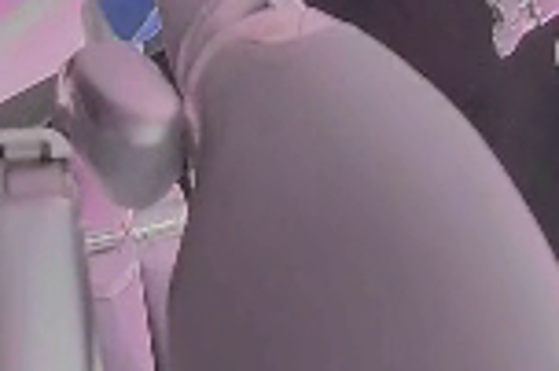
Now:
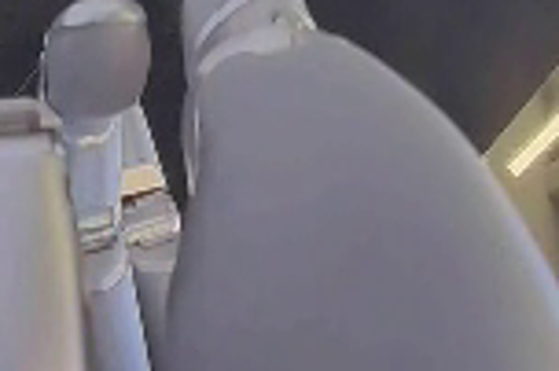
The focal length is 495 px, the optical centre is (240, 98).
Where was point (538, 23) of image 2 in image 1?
out of view
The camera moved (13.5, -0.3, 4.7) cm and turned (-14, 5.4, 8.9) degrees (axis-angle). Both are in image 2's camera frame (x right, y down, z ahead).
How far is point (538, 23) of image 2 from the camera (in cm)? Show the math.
Match in image 1: out of view, so can't triangulate
Depth by eye ~ 115.1 cm
